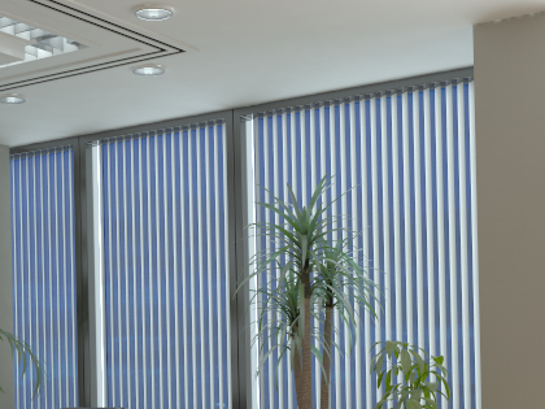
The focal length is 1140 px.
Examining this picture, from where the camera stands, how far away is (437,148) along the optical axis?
792 cm

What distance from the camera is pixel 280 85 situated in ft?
26.5

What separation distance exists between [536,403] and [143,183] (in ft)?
13.4

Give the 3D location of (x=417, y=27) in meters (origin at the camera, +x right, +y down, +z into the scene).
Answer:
(0.84, -1.01, 6.87)

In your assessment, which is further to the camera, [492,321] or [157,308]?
[157,308]

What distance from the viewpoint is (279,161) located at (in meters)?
8.63

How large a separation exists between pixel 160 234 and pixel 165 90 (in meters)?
1.45

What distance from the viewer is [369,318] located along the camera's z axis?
801 cm

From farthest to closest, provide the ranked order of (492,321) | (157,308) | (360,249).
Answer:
1. (157,308)
2. (360,249)
3. (492,321)

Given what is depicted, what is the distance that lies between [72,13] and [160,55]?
36.6 inches

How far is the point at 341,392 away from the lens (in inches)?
320

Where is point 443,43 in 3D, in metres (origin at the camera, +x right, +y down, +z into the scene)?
(1.04, -0.96, 7.20)

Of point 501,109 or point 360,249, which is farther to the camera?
point 360,249

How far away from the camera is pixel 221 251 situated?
28.9ft

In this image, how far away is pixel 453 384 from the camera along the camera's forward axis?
301 inches

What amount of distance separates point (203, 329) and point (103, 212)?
139cm

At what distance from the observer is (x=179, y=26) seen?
22.0 feet

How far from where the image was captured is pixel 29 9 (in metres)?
6.35

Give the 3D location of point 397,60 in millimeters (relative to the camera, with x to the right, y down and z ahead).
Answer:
(799, -905, 7541)

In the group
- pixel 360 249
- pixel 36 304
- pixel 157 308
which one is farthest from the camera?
pixel 36 304

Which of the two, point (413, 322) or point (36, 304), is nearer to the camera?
point (413, 322)

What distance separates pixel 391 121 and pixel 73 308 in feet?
10.3

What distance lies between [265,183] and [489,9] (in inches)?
102
